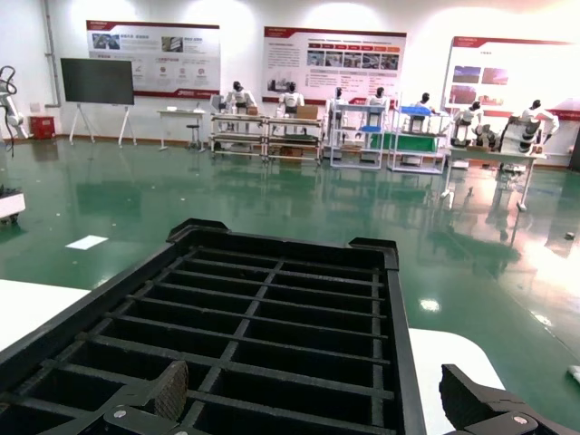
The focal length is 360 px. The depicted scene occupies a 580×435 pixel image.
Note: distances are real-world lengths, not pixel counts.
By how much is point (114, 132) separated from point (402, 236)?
19.187 feet

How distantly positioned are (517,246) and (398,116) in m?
3.26

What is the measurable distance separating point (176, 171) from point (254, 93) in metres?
2.44

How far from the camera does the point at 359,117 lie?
6022 mm

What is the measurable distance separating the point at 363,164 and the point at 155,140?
12.922ft

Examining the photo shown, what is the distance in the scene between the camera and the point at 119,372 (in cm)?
33.8

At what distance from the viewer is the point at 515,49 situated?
18.426 ft

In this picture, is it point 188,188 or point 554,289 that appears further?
point 188,188

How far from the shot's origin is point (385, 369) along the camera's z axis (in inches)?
12.71

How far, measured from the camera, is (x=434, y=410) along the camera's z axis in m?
0.41

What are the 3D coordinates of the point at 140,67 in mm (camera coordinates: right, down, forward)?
(-2784, -2793, 6459)

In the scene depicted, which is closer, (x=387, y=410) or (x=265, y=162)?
(x=387, y=410)

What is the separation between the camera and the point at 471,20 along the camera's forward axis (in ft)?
18.83

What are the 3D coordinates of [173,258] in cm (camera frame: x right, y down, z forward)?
(-17.0, 5.6, 51.0)

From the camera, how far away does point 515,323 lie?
1.99 meters

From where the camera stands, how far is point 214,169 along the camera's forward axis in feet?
17.31

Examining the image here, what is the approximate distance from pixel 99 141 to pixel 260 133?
3232 mm

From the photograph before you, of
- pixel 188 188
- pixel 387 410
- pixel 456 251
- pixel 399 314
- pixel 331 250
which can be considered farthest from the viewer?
pixel 188 188

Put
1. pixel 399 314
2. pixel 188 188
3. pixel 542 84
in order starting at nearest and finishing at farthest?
1. pixel 399 314
2. pixel 188 188
3. pixel 542 84

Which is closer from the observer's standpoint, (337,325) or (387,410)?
(387,410)

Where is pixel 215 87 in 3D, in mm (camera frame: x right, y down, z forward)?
(-1410, -2435, 6513)

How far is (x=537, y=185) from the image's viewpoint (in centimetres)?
559.9

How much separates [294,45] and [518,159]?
4.17 meters
